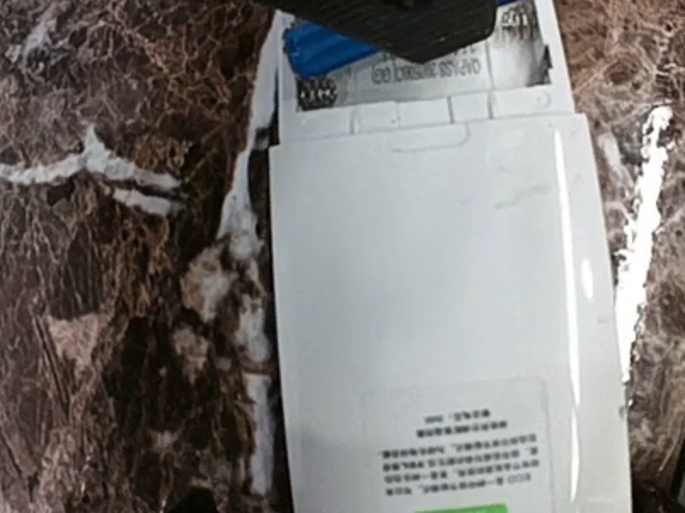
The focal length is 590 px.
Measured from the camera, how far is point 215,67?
0.12 meters

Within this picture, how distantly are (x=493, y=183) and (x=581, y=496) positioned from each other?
0.05 metres

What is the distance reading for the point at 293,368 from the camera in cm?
9.2

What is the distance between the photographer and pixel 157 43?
0.12 m

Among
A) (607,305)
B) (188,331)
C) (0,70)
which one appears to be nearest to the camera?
(607,305)

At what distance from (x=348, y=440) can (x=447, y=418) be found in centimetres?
1.6

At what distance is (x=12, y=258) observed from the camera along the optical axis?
0.13 m

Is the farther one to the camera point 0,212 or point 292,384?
point 0,212

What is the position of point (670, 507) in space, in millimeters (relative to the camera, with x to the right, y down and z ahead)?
(50, 41, 76)

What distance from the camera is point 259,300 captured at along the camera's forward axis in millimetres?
112

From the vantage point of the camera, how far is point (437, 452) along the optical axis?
0.280 ft

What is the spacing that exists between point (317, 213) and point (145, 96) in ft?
0.19

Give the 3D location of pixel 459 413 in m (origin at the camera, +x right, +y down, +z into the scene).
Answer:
(0.017, 0.024, 0.085)

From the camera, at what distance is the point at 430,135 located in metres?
0.09

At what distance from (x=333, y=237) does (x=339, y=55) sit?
0.03 meters

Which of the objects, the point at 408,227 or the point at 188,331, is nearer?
the point at 408,227

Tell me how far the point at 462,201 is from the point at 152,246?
6.6 cm

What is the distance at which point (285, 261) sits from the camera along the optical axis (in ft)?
0.31

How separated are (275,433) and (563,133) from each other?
0.07 meters

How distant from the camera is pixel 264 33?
12.0 centimetres

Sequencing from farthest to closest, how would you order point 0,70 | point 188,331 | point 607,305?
point 0,70 > point 188,331 > point 607,305

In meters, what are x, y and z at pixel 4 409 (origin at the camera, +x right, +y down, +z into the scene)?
(-0.081, 0.037, 0.122)

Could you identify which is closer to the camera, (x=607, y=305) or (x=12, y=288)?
(x=607, y=305)
